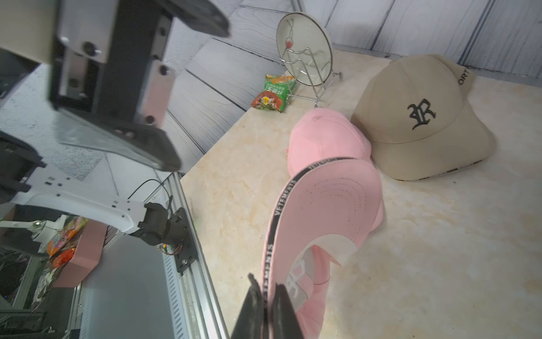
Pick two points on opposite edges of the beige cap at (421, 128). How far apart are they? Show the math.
True size: about 20.1 cm
Opposite edges: (401, 58), (435, 175)
Apparent size = sqrt((435 - 401)^2 + (175 - 58)^2) = 122 px
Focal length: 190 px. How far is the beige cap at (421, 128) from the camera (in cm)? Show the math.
Distance = focal length * true size / apparent size = 190 * 20.1 / 122 = 31.3 cm
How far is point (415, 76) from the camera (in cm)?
32.0
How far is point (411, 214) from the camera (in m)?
0.322
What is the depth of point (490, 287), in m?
0.245
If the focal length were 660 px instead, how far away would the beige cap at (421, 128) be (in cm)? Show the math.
Distance = focal length * true size / apparent size = 660 * 20.1 / 122 = 108.7 cm
